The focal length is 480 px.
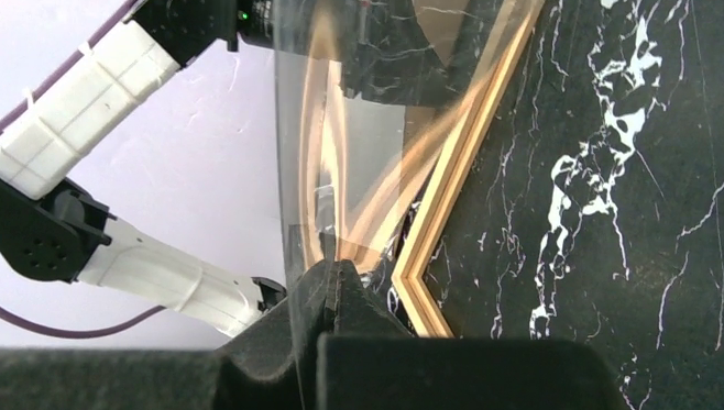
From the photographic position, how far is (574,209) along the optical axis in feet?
1.011

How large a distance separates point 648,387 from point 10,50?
0.872 m

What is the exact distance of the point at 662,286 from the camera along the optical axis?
0.822 ft

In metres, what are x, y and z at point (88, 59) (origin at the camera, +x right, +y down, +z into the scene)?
(-0.222, -0.118, 0.383)

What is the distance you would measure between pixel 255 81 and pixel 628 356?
73.0 cm

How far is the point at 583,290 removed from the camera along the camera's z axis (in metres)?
0.297

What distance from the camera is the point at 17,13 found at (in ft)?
2.258

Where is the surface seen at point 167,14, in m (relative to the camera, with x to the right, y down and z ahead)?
(-0.155, -0.152, 0.379)

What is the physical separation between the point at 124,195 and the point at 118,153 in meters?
0.072

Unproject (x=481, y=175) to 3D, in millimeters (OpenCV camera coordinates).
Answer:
(100, -25, 401)

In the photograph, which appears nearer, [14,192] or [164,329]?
[14,192]

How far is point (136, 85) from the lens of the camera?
397 mm

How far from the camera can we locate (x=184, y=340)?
2.960 ft

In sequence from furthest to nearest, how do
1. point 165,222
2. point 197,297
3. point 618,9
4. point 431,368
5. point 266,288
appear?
point 165,222 → point 266,288 → point 197,297 → point 618,9 → point 431,368

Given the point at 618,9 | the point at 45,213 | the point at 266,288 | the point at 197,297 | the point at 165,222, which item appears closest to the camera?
the point at 618,9

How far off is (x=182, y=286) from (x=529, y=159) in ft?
1.232

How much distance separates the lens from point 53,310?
80.9 centimetres

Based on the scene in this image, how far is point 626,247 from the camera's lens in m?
0.271

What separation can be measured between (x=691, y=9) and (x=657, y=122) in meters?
0.058

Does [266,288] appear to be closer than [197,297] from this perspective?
No

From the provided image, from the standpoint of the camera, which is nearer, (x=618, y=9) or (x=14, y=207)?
(x=618, y=9)

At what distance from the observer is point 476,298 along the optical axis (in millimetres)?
395

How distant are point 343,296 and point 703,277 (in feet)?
0.696
